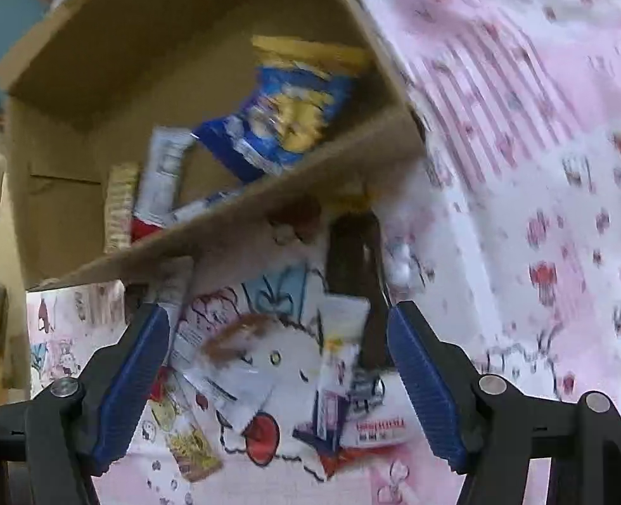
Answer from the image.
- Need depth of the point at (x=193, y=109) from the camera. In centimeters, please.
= 28.4
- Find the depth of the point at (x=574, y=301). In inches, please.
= 6.6
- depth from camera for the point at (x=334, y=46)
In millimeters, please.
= 218
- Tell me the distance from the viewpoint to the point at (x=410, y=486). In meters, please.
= 0.183
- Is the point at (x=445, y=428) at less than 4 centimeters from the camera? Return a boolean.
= False
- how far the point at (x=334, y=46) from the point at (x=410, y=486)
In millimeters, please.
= 261
